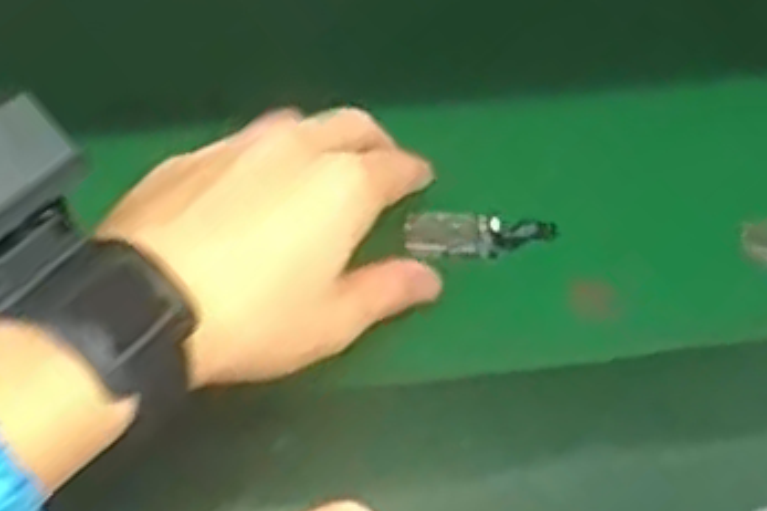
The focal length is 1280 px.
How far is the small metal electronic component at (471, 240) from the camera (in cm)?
50.5
